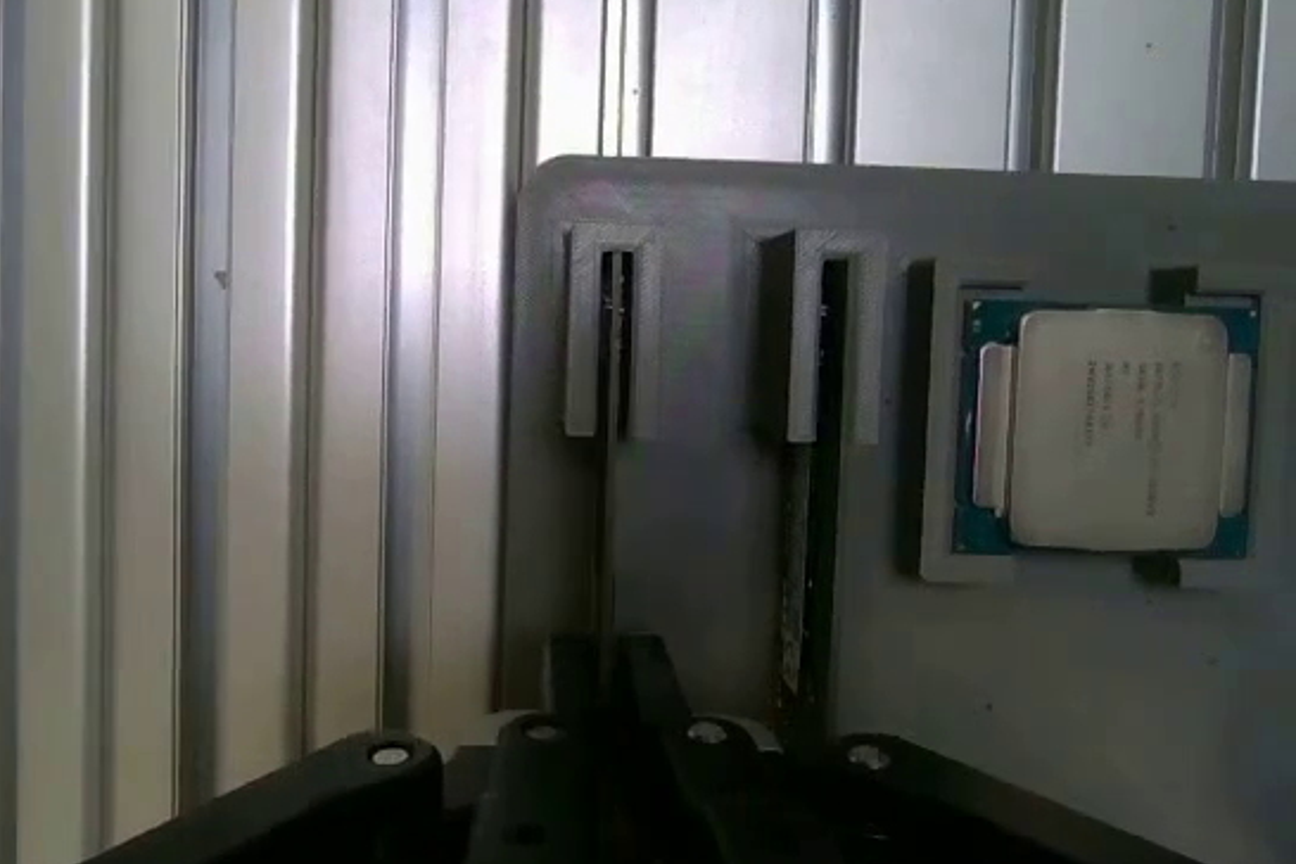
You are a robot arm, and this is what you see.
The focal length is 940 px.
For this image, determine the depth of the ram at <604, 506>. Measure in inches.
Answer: Estimated at 6.8 in.
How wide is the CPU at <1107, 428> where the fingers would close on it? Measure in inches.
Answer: Something like 2.1 in.
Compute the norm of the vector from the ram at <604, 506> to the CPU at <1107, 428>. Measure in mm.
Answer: The distance is about 89 mm.
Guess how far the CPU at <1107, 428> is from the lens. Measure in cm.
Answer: It's about 16.2 cm away.
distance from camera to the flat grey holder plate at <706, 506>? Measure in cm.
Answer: It's 17.5 cm away.
